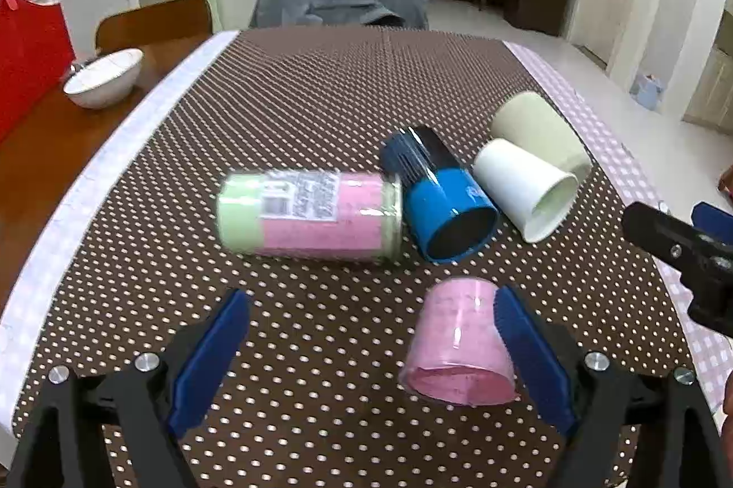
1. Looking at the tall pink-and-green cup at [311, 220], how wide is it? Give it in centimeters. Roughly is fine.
6 centimeters
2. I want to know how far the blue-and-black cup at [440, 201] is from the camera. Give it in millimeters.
249 millimeters
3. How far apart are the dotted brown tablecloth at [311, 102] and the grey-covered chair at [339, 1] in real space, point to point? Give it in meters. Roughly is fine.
0.60 meters
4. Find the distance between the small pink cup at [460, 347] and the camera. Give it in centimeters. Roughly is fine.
17 centimeters
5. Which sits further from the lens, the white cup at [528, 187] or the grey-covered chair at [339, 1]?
the grey-covered chair
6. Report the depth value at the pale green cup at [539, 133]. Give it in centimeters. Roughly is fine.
32 centimeters
